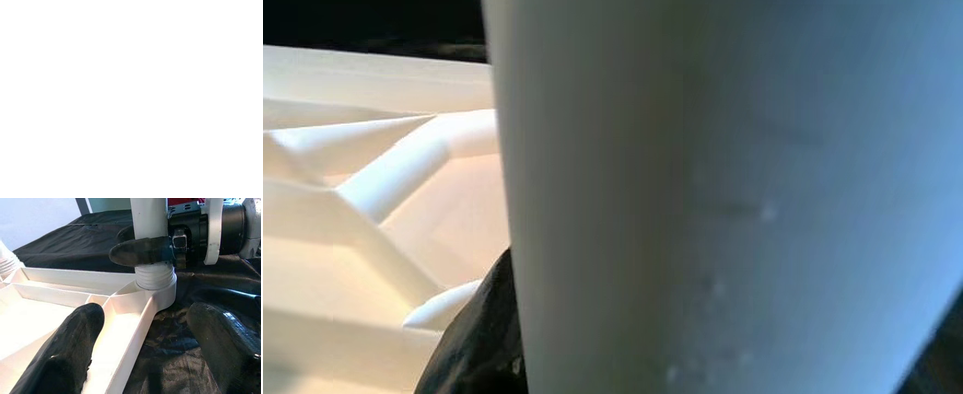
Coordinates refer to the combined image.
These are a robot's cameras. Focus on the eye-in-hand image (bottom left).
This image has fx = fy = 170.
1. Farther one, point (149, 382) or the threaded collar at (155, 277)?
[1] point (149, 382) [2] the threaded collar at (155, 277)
2
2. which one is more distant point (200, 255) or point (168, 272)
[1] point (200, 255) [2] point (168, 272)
2
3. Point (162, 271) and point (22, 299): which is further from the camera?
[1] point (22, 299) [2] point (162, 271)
1
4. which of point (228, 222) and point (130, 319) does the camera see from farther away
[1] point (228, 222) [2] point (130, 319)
2
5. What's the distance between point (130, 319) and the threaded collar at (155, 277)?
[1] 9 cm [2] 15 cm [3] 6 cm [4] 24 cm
3
